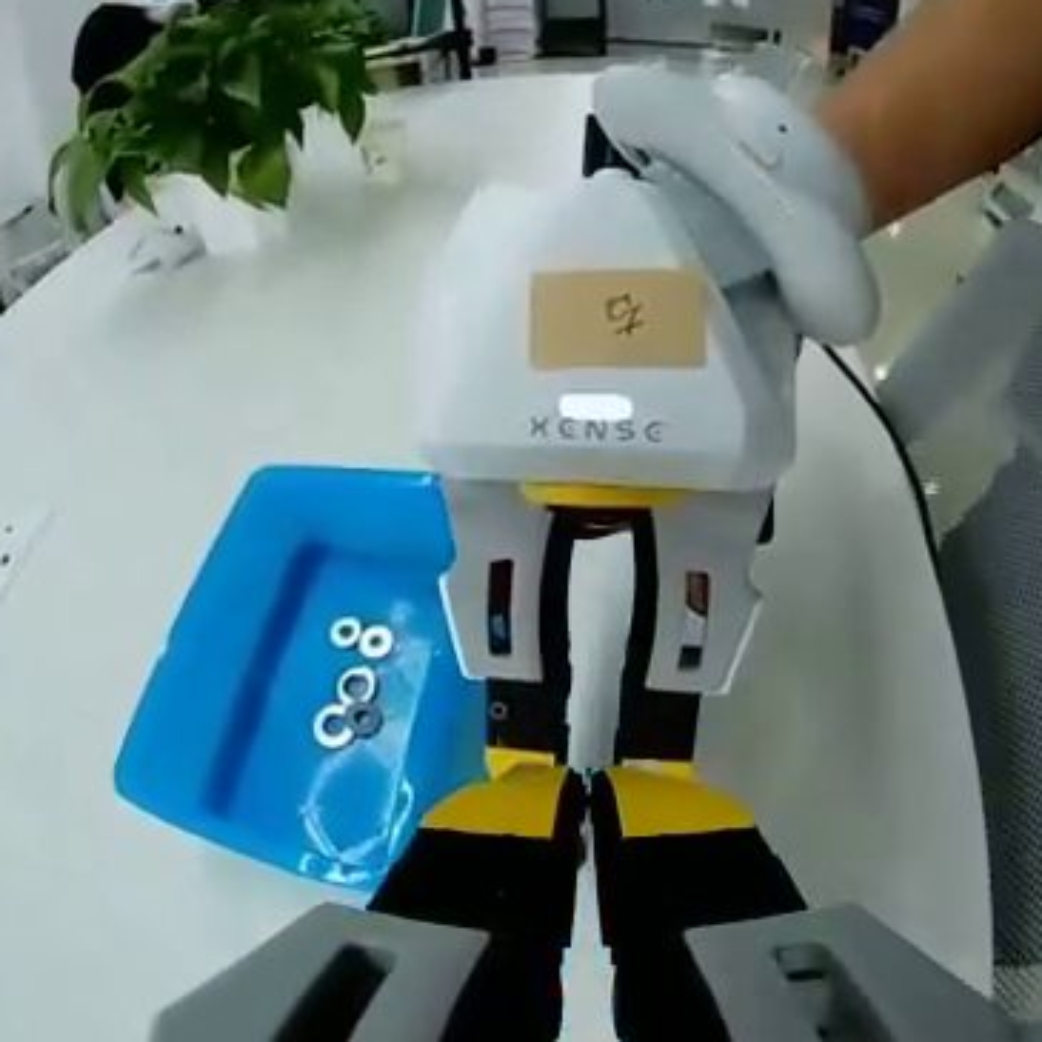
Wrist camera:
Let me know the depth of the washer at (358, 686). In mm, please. About 238 mm.
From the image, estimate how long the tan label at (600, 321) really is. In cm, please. Somewhere around 2.5 cm.
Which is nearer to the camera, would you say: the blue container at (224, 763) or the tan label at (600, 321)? It's the tan label.
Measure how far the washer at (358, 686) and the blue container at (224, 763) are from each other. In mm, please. The distance is about 72 mm.
